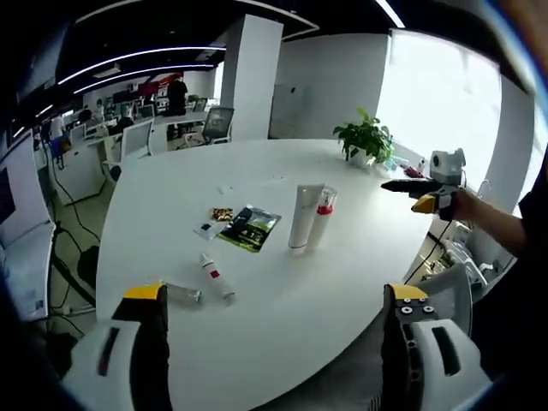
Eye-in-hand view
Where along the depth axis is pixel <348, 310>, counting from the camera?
around 30.7 cm

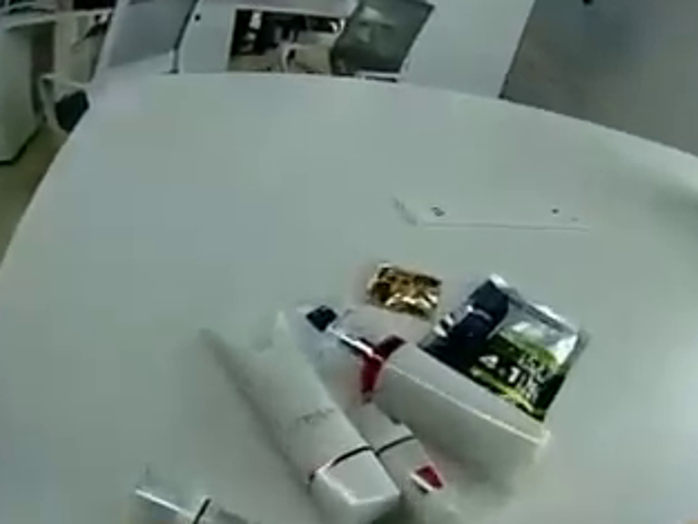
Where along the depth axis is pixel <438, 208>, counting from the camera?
around 56.0 cm

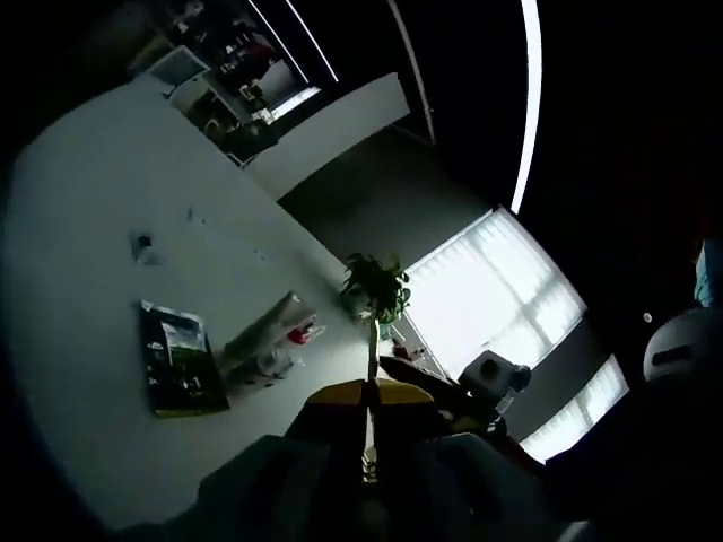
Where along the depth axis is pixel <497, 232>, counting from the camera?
around 261.4 cm

